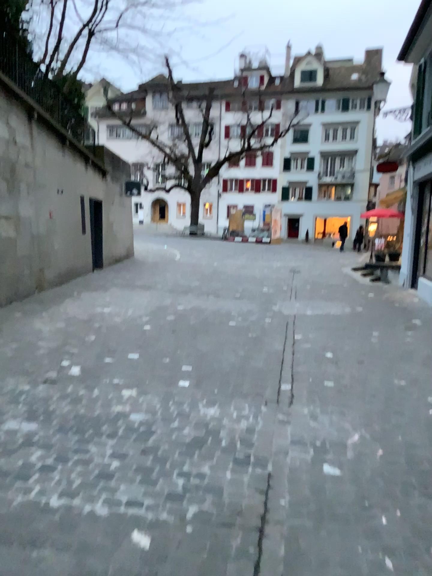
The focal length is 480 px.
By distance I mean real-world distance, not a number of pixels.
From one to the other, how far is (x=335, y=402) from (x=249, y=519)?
169cm

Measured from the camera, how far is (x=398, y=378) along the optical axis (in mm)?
4195

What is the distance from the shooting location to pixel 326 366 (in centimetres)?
461

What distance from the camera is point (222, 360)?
185 inches

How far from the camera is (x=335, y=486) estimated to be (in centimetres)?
245

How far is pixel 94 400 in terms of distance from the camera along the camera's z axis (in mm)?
3475

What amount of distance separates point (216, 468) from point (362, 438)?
101 cm

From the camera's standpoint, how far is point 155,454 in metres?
2.71

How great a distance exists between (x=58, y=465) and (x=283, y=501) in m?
1.19

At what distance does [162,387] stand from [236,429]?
94 cm

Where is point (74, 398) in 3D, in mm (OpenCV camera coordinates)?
(-1034, 856, 3494)

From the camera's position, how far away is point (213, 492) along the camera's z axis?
7.75 feet

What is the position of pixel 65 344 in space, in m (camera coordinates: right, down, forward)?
(-1.54, 0.64, 4.89)

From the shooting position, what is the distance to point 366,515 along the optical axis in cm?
219

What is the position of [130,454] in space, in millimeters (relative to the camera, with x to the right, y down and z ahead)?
(-480, 980, 2699)

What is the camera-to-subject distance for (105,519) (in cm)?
209
